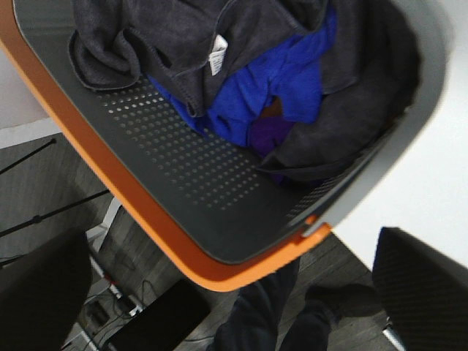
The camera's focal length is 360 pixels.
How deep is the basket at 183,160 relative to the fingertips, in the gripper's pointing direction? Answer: The basket at 183,160 is 25.5 cm ahead.
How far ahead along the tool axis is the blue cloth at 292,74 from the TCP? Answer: Approx. 24.1 cm.
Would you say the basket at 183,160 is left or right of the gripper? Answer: Left!
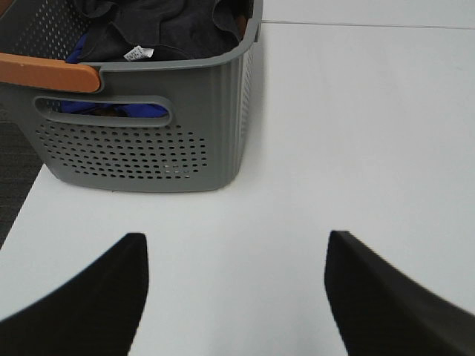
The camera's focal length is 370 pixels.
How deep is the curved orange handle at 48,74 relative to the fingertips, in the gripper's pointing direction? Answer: The curved orange handle at 48,74 is 19.7 cm ahead.
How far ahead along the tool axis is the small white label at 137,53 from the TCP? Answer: Approx. 38.3 cm.
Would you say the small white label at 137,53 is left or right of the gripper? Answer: Left!
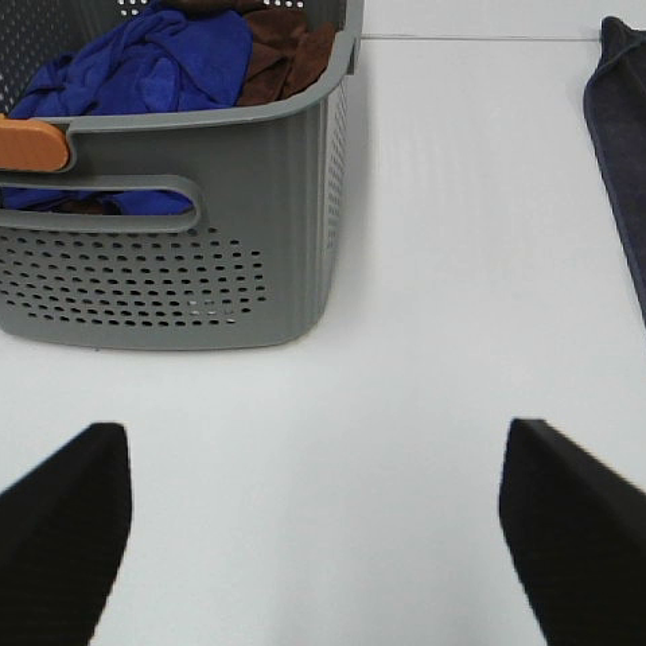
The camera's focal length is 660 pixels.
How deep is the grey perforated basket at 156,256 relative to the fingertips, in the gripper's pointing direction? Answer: The grey perforated basket at 156,256 is 24.0 cm ahead.
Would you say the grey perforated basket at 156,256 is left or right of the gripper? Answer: Left!
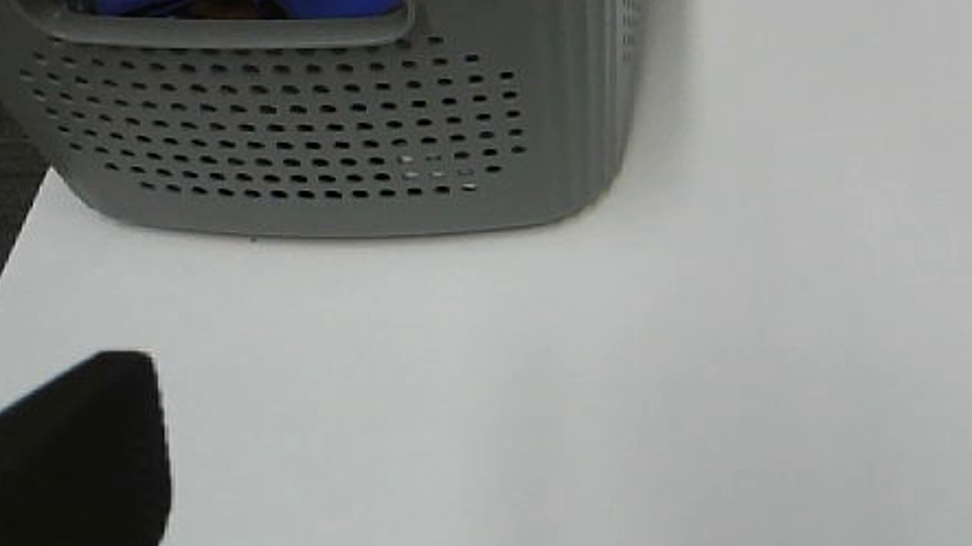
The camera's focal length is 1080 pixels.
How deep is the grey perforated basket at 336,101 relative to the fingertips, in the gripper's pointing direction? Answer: The grey perforated basket at 336,101 is 24.5 cm ahead.
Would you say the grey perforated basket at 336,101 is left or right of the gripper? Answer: Left!
